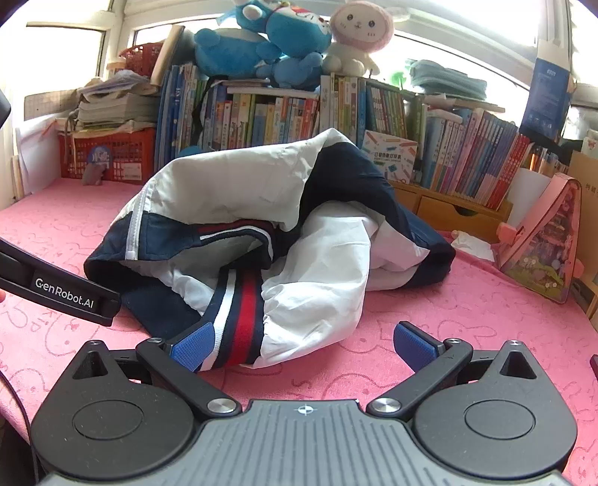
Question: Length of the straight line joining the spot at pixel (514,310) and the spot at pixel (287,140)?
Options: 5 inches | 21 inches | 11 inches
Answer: 21 inches

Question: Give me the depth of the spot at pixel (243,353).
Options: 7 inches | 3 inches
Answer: 7 inches

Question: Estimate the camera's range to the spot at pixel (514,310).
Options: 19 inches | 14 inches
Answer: 14 inches

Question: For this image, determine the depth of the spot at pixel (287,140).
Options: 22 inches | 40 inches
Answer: 22 inches

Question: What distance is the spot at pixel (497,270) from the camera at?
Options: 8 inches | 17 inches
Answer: 17 inches

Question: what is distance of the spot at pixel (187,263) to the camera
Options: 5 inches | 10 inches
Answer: 10 inches

